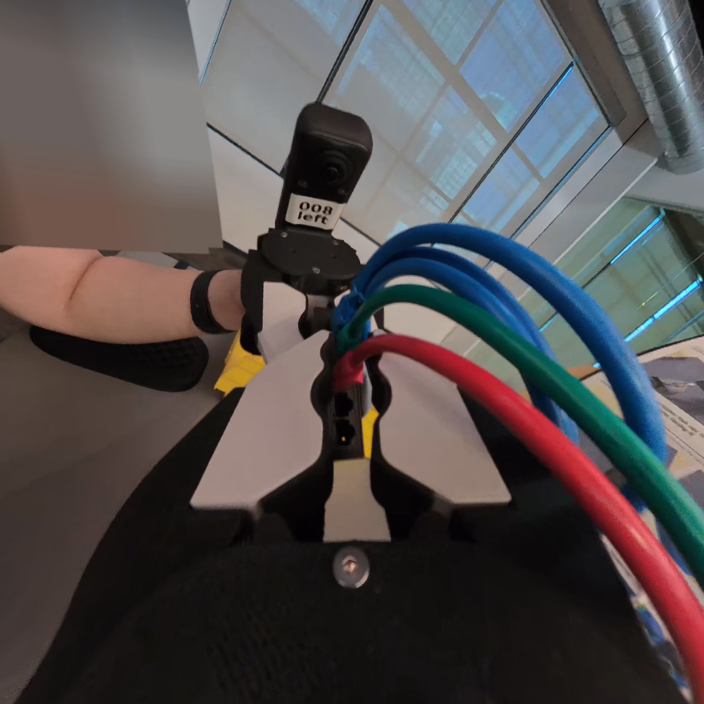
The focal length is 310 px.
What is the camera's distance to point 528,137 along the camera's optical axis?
2.739 m

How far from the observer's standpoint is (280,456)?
7.4 centimetres

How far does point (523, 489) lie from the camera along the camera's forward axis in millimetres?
66

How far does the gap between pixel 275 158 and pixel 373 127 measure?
2.756ft

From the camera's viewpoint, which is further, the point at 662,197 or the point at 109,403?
the point at 662,197

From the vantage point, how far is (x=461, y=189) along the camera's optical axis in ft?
9.533

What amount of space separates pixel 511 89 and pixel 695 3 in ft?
3.834

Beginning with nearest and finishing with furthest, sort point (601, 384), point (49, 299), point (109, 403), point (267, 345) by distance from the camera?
1. point (267, 345)
2. point (49, 299)
3. point (109, 403)
4. point (601, 384)

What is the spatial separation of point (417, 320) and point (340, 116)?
350.9cm

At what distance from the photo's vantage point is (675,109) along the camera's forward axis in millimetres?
2113

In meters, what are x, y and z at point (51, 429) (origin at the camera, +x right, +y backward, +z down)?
(-0.284, -0.296, 0.073)

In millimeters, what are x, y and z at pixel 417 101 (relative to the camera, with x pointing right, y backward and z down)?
(524, -2448, -1998)

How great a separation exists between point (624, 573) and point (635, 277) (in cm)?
510.3

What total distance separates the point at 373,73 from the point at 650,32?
170.7 centimetres

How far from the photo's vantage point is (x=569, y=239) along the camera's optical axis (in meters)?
2.941

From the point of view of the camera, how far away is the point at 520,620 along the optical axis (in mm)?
44

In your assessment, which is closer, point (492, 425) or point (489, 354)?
point (492, 425)

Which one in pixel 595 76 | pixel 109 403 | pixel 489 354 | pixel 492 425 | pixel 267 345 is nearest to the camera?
pixel 492 425

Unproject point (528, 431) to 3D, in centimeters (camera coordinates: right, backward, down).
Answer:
(3.5, -6.1, 1.6)

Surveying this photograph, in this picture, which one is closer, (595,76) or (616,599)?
(616,599)

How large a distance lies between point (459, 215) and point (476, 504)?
3.447 m

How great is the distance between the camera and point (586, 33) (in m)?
2.321

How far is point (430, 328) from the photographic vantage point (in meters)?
3.690
